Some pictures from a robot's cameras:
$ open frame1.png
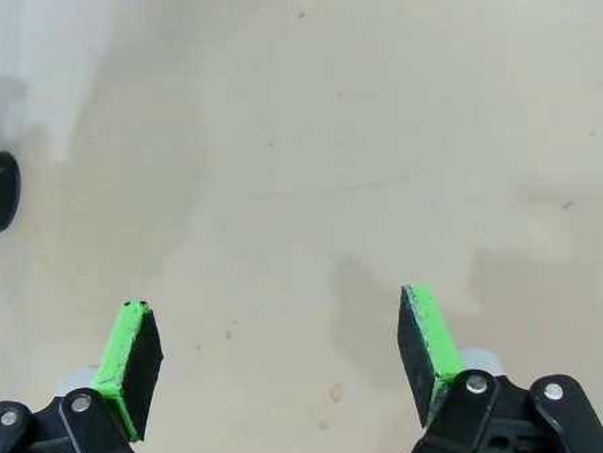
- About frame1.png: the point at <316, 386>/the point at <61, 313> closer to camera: the point at <316, 386>
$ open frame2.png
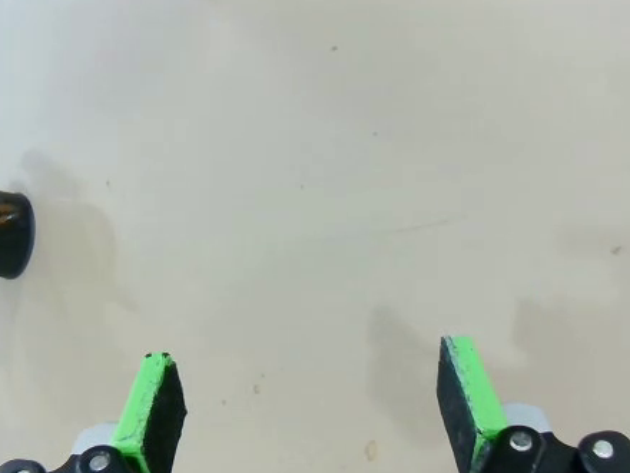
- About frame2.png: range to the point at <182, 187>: 334 millimeters
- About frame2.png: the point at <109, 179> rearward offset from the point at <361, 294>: 93 millimeters
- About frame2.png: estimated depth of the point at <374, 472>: 259 millimeters
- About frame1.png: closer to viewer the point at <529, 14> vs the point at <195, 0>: the point at <529, 14>
